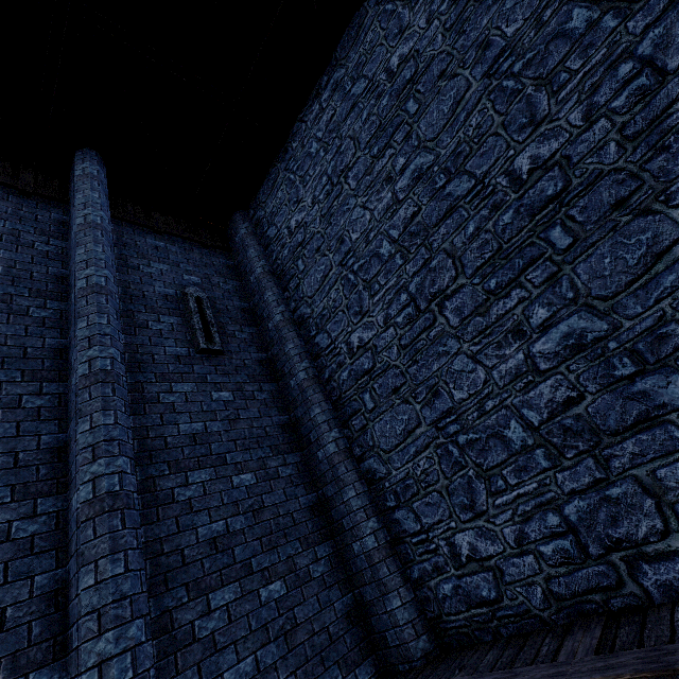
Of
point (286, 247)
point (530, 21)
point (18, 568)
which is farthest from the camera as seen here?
point (286, 247)

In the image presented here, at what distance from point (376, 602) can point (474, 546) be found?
1.73 m

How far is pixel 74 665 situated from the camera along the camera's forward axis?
2.85 m

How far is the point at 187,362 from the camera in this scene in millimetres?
5977

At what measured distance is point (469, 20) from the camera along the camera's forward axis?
5051 millimetres

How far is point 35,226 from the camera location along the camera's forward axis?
5.88m

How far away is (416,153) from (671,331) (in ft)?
13.7

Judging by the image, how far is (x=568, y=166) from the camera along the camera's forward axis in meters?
3.96

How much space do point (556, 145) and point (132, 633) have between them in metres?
6.58

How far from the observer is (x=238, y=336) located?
7.17 m

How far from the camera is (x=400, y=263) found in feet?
18.1

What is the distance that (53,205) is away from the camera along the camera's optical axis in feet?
21.1

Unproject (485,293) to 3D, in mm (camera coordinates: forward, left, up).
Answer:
(4500, -1934, 612)

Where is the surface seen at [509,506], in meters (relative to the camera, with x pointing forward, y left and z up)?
(4.05, -2.03, -1.99)

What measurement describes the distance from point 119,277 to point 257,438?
3918 millimetres

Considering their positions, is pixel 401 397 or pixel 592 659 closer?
pixel 592 659

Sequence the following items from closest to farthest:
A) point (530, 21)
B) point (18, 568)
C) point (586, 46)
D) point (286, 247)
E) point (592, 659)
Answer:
point (592, 659) → point (18, 568) → point (586, 46) → point (530, 21) → point (286, 247)

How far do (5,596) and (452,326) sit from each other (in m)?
5.57

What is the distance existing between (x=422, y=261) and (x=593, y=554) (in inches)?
159

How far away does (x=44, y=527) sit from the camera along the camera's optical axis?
3.56 meters

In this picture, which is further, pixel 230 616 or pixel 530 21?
pixel 530 21

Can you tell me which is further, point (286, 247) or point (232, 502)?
point (286, 247)

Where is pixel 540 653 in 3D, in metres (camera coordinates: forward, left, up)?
(3.28, -1.94, -3.02)
